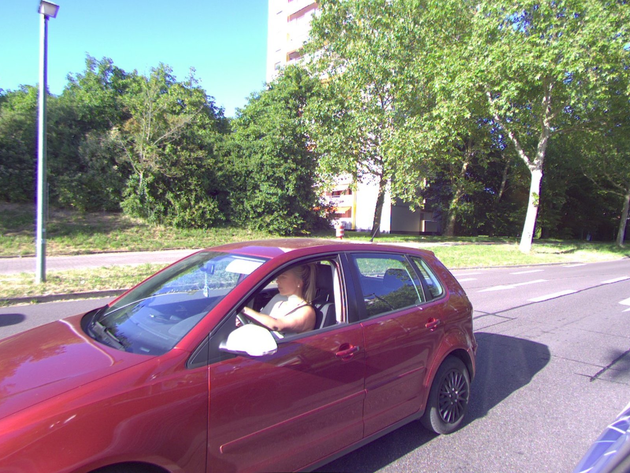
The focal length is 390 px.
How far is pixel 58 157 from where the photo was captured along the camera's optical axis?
18646mm

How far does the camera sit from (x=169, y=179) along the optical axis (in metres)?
20.4

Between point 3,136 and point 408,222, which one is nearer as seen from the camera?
point 3,136

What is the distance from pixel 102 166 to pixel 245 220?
7.69 meters

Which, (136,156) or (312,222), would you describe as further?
(312,222)

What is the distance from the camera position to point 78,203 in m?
18.1

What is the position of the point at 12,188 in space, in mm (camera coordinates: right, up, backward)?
(-13699, 2077, -17329)

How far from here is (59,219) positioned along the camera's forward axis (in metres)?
17.1

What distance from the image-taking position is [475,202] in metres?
38.9

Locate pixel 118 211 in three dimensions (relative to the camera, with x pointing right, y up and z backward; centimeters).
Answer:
(-984, 122, -1933)

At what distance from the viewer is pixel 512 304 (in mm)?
8557

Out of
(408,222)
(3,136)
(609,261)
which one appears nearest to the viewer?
(3,136)

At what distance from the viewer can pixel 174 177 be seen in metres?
20.7

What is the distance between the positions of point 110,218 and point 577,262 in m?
23.4

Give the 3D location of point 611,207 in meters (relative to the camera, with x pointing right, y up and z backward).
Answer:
(41.67, 3.95, -55.86)

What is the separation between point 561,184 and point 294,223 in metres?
34.1

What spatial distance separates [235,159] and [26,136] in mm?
9938

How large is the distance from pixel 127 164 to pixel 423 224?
38.0 metres

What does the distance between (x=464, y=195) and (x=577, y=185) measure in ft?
52.2

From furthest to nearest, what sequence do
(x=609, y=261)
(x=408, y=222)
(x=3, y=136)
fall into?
(x=408, y=222)
(x=609, y=261)
(x=3, y=136)

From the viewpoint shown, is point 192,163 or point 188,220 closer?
point 188,220

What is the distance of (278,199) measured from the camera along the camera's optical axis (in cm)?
2229

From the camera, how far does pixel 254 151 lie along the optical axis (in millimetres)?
23264
